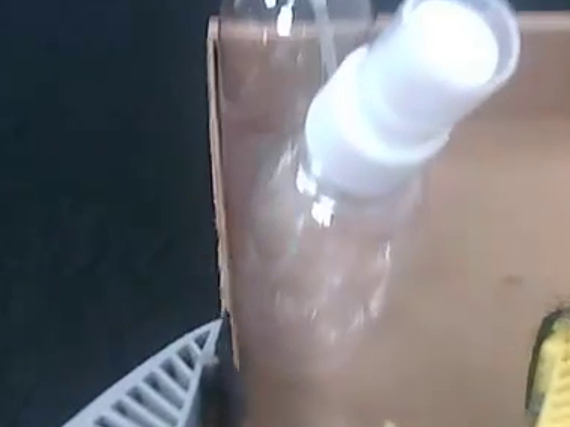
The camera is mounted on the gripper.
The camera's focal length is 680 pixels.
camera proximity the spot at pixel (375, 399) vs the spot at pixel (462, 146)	the spot at pixel (375, 399)
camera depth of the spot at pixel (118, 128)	32 centimetres
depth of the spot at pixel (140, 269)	28 centimetres
